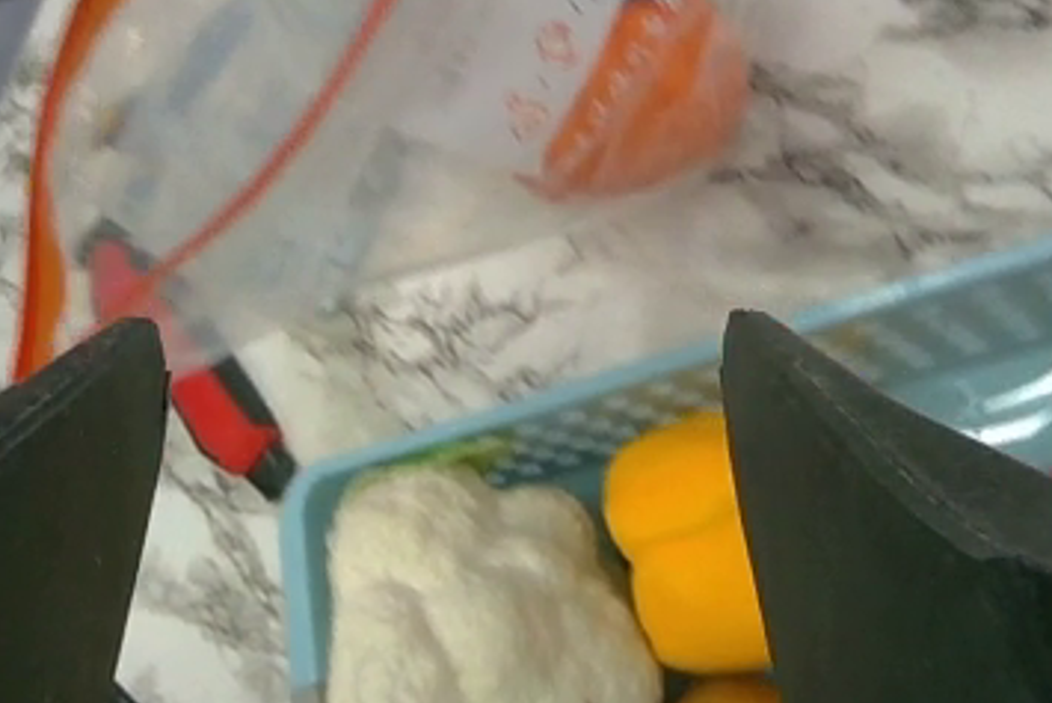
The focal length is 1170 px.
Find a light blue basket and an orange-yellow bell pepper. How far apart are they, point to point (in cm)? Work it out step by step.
Light blue basket: pixel (997, 342), depth ~ 31.6 cm
Orange-yellow bell pepper: pixel (674, 520), depth ~ 31.0 cm
Gap across the image ~ 10.0 cm
Depth gap = 31.6 - 31.0 = 0.6 cm
Distance = sqrt(gap across the image**2 + depth gap**2) = sqrt(10.0**2 + 0.6**2) = 10.0 cm
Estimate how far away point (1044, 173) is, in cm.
34.7
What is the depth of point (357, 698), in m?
0.29
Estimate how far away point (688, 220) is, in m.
0.41
